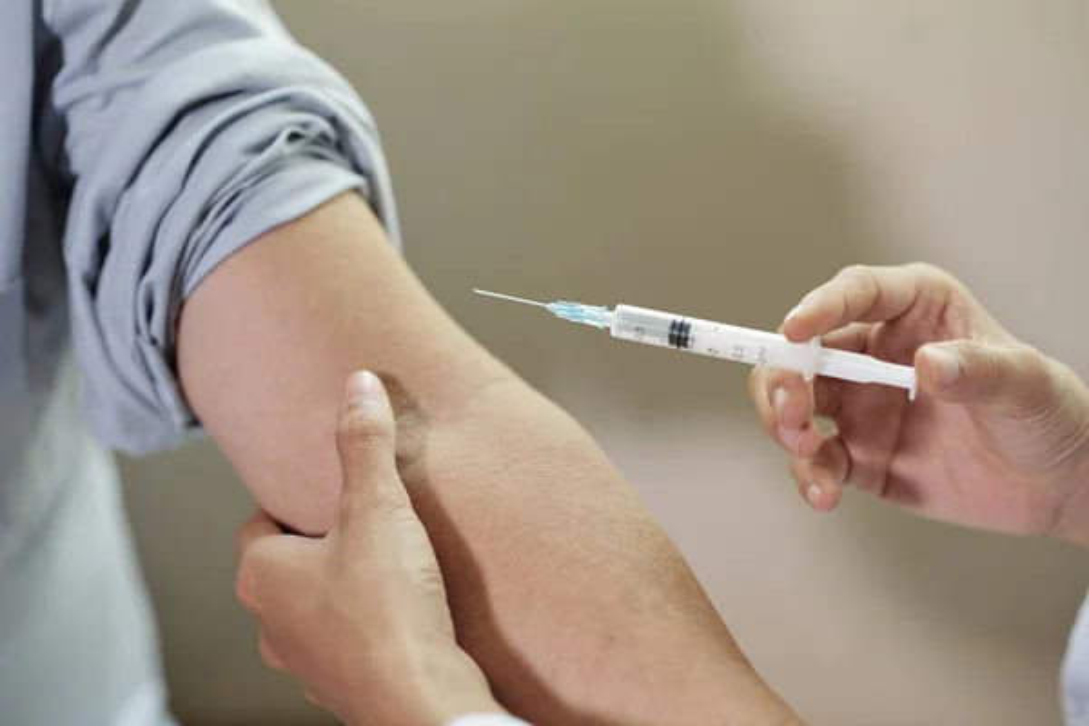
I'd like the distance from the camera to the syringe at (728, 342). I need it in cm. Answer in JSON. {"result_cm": 45.1}
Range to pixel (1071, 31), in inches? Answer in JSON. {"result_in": 23.1}
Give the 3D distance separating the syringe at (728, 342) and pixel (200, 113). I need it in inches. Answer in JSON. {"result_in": 6.8}
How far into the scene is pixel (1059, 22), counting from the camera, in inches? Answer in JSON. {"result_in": 23.1}
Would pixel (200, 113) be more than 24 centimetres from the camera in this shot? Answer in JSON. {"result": true}
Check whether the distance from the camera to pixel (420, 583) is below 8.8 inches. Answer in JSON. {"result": false}
